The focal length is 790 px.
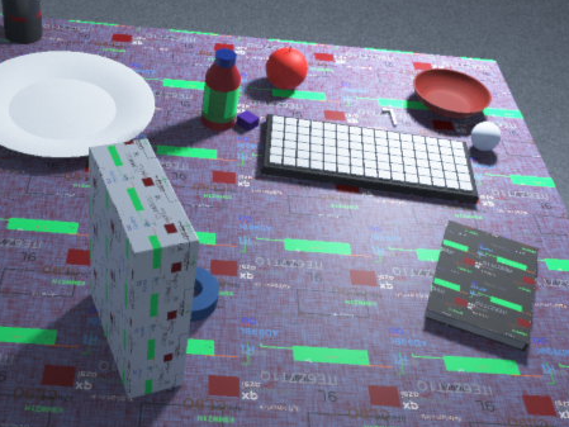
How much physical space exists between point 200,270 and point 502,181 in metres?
0.49

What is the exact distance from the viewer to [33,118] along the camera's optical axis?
1.09 metres

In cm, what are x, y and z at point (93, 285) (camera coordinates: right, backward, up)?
(-21.2, -85.5, -8.0)

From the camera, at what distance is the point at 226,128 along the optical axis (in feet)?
3.76

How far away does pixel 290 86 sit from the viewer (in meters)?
1.23

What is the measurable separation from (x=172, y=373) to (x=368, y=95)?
0.65 m

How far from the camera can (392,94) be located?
1.29 meters

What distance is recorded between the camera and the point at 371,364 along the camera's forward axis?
2.855 ft

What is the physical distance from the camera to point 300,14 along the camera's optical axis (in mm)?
2792

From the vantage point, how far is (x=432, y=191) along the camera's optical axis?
1.10 m

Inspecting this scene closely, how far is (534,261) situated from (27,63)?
30.64 inches

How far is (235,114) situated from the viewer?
1.15m

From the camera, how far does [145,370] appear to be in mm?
763

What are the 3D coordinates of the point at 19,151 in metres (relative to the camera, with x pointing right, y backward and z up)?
(-0.349, -1.015, 0.082)

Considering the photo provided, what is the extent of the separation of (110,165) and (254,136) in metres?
0.45

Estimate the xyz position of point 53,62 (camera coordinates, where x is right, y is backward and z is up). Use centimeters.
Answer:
(-35.4, -119.0, 23.2)
